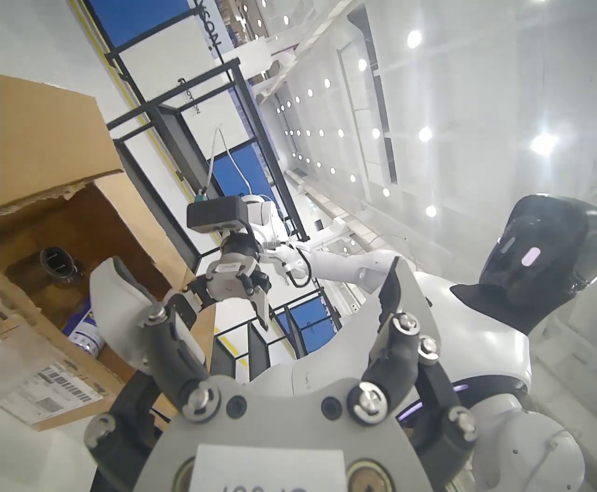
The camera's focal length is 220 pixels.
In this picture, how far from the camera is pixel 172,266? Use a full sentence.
The camera is separated from pixel 172,266 by 0.44 meters.
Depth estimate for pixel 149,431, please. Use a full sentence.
Pixel 149,431 lies at roughly 0.07 meters from the camera.
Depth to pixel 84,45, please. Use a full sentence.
The distance from the camera to pixel 84,45 is 1.83 meters.
